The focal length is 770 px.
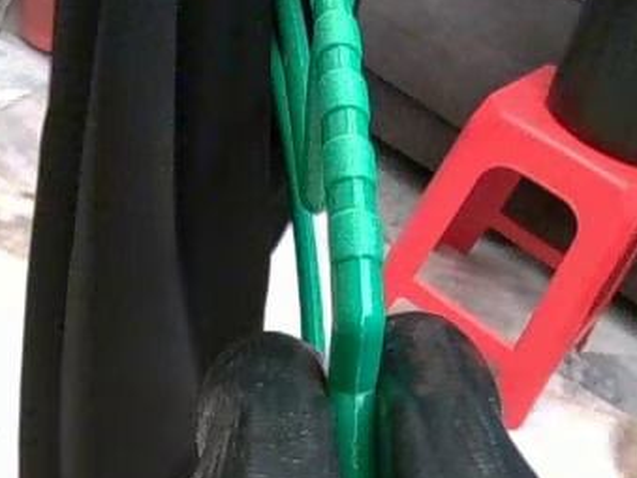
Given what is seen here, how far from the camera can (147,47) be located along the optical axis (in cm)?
12.2

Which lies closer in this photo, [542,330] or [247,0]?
[247,0]

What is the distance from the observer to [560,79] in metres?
1.08

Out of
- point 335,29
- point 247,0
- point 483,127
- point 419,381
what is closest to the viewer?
point 419,381

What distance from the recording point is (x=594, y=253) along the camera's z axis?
1.09 meters

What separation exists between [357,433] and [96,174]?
7.3 centimetres

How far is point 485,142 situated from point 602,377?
52.6 cm

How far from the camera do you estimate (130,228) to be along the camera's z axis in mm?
129

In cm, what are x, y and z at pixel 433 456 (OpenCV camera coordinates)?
(1.0, 1.9, 6.6)

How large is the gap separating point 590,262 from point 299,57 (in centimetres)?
104.4

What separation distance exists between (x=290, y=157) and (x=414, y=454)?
0.264ft

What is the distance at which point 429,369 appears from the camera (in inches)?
3.08

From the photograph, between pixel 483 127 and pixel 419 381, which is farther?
pixel 483 127

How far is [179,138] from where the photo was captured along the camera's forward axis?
0.14 metres

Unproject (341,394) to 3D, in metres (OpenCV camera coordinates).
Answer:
(0.002, 0.016, 0.078)

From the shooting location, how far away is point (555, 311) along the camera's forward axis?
3.775ft

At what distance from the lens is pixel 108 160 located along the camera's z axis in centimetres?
12.7

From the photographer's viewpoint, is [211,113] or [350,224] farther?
[211,113]

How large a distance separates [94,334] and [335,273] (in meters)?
0.07

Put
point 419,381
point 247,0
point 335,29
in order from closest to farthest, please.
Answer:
point 419,381
point 335,29
point 247,0

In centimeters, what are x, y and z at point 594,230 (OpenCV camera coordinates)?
(38.6, -0.9, 108.0)

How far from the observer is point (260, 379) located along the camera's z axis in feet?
0.26
